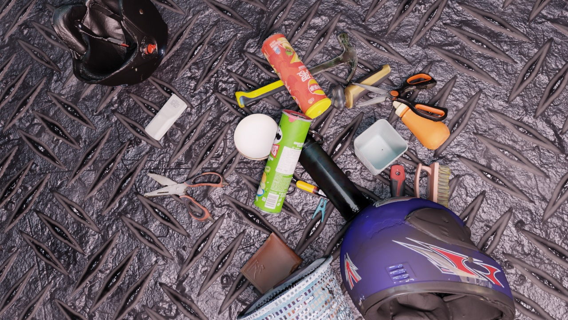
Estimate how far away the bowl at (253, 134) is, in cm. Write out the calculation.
Edges: (256, 113), (256, 160)
Actual size across the view ≈ 11.5 cm
Size in pixels = 160 - 113 = 47 px
Focal length ≈ 410 px
Depth = focal length × actual size / size in pixels = 410 × 11.5 / 47 = 100.3 cm
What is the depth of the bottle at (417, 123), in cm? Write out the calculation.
Edges: (394, 101), (439, 146)
Actual size across the view ≈ 15.1 cm
Size in pixels = √((439 - 394)² + (146 - 101)²) = 64 px
Depth = focal length × actual size / size in pixels = 410 × 15.1 / 64 = 96.7 cm
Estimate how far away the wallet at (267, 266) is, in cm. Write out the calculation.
Edges: (289, 247), (252, 284)
Actual size across the view ≈ 12.4 cm
Size in pixels = √((289 - 252)² + (284 - 247)²) = 52 px
Depth = focal length × actual size / size in pixels = 410 × 12.4 / 52 = 97.8 cm
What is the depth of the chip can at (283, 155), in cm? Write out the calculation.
Edges: (297, 112), (266, 212)
Actual size across the view ≈ 24.0 cm
Size in pixels = √((297 - 266)² + (212 - 112)²) = 105 px
Depth = focal length × actual size / size in pixels = 410 × 24.0 / 105 = 93.7 cm
